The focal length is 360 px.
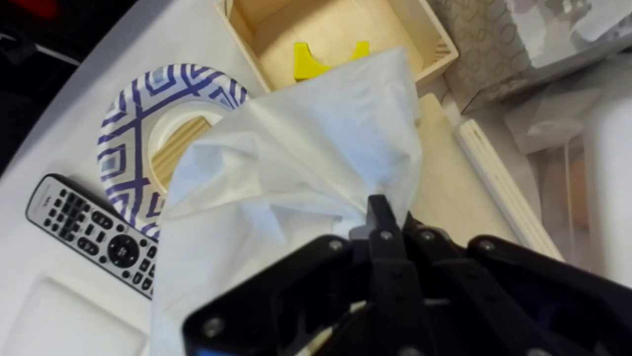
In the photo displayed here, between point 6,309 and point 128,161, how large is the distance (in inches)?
7.98

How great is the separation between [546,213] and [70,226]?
0.414 m

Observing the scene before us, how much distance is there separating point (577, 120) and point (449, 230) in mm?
160

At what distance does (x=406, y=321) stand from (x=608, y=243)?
17.9 centimetres

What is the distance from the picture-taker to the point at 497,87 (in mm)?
226

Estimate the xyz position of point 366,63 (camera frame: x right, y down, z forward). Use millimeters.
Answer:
(22, -54, 169)

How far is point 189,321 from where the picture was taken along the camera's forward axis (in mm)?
86

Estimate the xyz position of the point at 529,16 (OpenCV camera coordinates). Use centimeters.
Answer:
(10.3, -8.0, 17.8)

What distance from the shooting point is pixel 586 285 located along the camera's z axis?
100 mm

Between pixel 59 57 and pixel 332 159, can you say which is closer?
pixel 332 159

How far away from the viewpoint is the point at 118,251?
320mm

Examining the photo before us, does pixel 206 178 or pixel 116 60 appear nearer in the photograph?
pixel 206 178

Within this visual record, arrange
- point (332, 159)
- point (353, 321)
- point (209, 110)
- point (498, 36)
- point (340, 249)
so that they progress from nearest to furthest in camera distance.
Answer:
1. point (353, 321)
2. point (340, 249)
3. point (332, 159)
4. point (498, 36)
5. point (209, 110)

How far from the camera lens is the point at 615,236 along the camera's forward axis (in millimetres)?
193

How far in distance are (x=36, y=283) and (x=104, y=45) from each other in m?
0.238

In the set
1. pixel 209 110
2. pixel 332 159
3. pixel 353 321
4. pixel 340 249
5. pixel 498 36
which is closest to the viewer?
pixel 353 321

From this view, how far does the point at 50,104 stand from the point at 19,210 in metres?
0.108

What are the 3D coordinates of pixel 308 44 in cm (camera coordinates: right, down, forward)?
(-0.9, -11.9, 32.2)

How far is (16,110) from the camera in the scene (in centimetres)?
40.1

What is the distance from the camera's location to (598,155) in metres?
0.199

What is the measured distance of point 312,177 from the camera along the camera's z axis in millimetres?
165

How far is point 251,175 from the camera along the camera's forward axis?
169 mm

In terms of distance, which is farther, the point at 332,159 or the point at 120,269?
the point at 120,269
